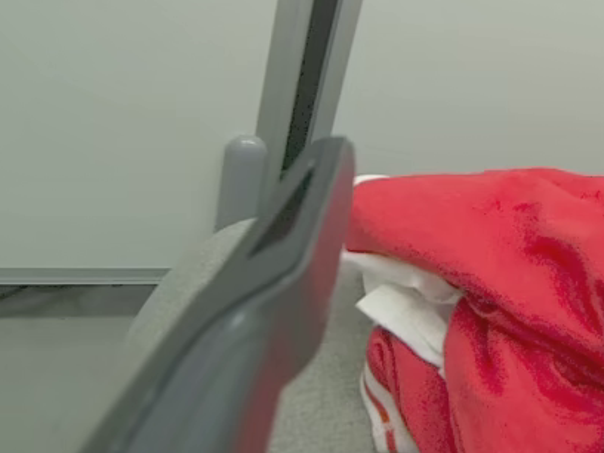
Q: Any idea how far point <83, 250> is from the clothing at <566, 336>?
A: Approximately 61.6 cm.
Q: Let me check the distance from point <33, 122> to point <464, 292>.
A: Approximately 51.7 cm.
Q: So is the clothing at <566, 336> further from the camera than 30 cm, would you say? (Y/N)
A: N.
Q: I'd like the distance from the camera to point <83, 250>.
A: Approximately 78.8 cm.
